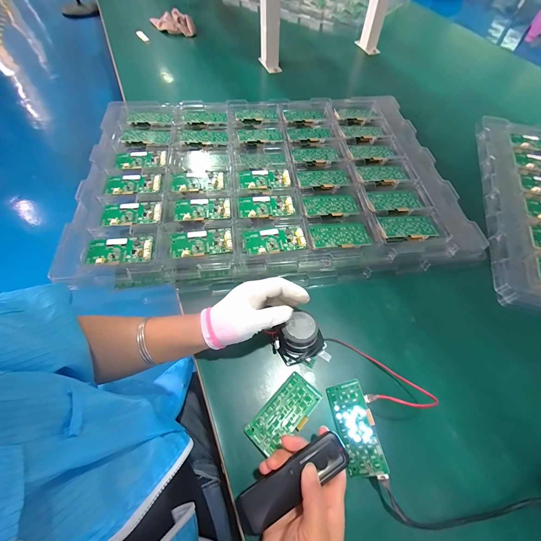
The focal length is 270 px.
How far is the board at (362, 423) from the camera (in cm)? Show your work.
Endpoints: (341, 383), (370, 477)
Real size ~ 11.5 cm
Size in pixels = sqrt((370 - 341)**2 + (477 - 383)**2) = 98 px
Distance from the camera = focal length * real size / size in pixels = 270 * 11.5 / 98 = 31.7 cm
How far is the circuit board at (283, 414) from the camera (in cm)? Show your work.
Endpoints: (311, 384), (256, 447)
Real size ~ 10.2 cm
Size in pixels = sqrt((311 - 256)**2 + (447 - 384)**2) = 84 px
Distance from the camera = focal length * real size / size in pixels = 270 * 10.2 / 84 = 32.8 cm
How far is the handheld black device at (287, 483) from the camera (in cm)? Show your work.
Endpoints: (240, 524), (342, 442)
Real size ~ 13.1 cm
Size in pixels = sqrt((342 - 240)**2 + (524 - 442)**2) = 131 px
Distance from the camera = focal length * real size / size in pixels = 270 * 13.1 / 131 = 27.0 cm
